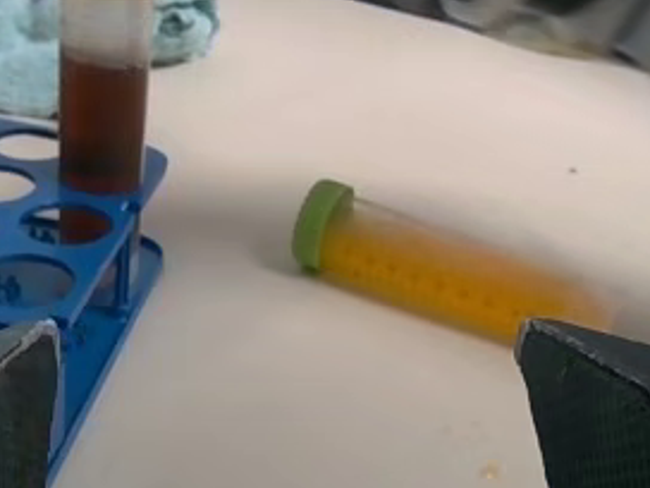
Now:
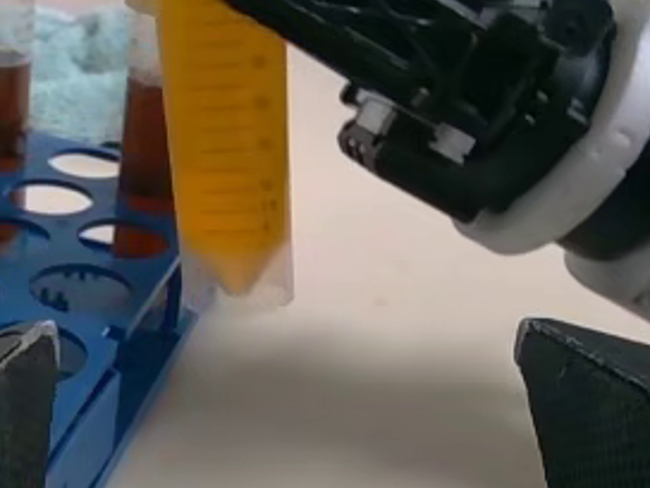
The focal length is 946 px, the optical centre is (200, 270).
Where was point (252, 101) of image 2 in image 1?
moved
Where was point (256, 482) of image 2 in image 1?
[208, 455]
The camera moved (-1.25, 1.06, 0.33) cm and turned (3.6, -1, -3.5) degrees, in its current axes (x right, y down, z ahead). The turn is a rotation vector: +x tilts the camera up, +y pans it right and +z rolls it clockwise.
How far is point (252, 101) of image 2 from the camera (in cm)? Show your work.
In image 1: it moved, so can't triangulate
Estimated depth ≈ 20.7 cm
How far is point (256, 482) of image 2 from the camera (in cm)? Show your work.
In image 1: (208, 455)
Lens distortion: small
Without the rotation = (208, 455) rotated by (-3.6, 1, 3.5) degrees = (211, 518)
Disparity in x = 211 - 256 = -45 px
Pixels from centre = 211 - 200 = 11 px
Depth = (focal length · move right - pixels from centre · move ahead) / disparity = (946 · (-1.25) - 11 · 0.33) / (-45) = (-1182.5 - 3.63) / (-45) = -1186.13 / (-45) = 26.4 cm
